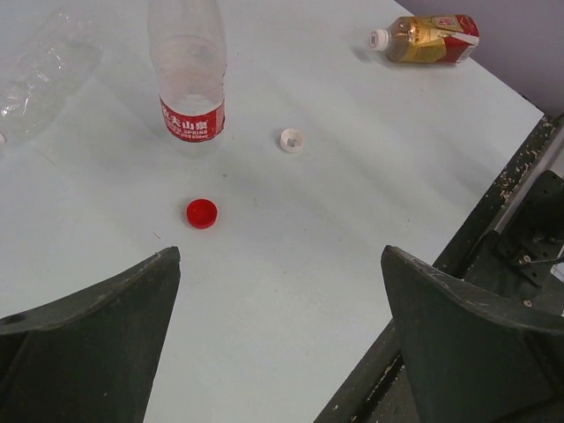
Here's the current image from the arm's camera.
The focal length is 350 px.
(1) In this photo, which edge of the smooth red cap at (203, 211) faces toward the white cap at (293, 138): right or left?
Solution: right
(2) To close the horizontal gap between the smooth red cap at (203, 211) and the gripper by moving only the gripper, should it be shifted left or right?
Solution: left
